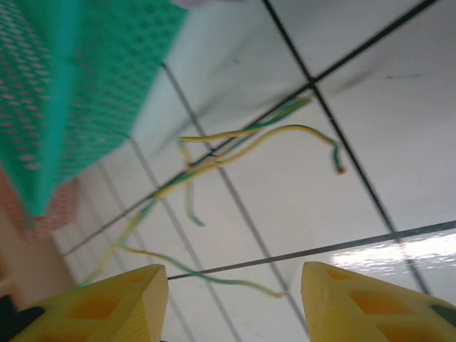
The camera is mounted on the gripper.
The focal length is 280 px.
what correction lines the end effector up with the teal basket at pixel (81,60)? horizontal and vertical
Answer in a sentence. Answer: Lining the jaws up with the teal basket requires a translation of 7.3 centimeters to the left and 6.1 centimeters up.
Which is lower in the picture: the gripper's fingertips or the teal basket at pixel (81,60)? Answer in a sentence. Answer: The gripper's fingertips are lower in the picture.
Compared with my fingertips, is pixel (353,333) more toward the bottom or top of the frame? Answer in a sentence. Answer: Pixel (353,333) is nearer the bottom of the frame than the fingertips.
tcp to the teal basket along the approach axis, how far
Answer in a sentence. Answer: The approach depth from the fingertips to the teal basket is about 7.7 centimeters.
